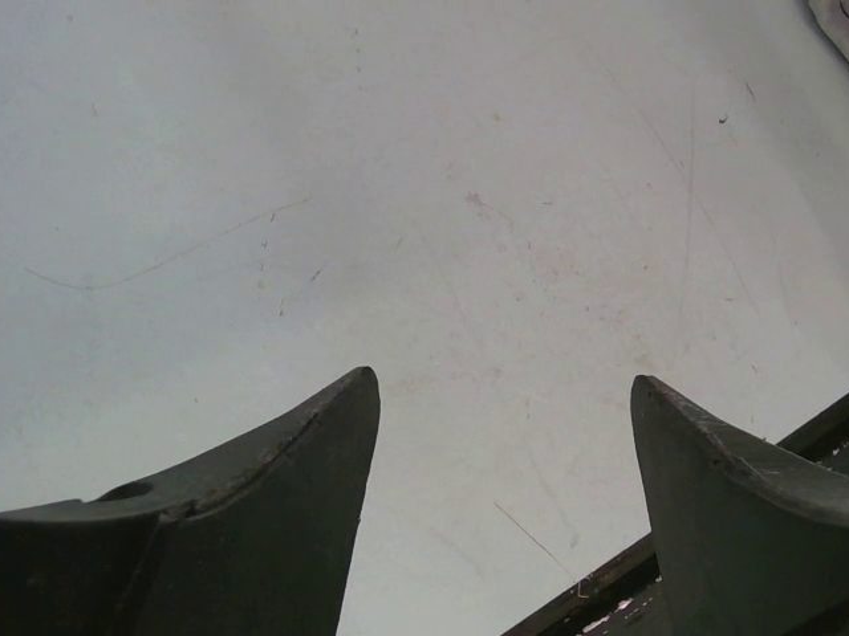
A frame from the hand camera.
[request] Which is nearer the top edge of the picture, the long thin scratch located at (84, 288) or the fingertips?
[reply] The long thin scratch located at (84, 288).
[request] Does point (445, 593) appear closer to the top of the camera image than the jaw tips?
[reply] No.
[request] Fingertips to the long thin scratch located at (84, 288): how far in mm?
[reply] 316 millimeters.
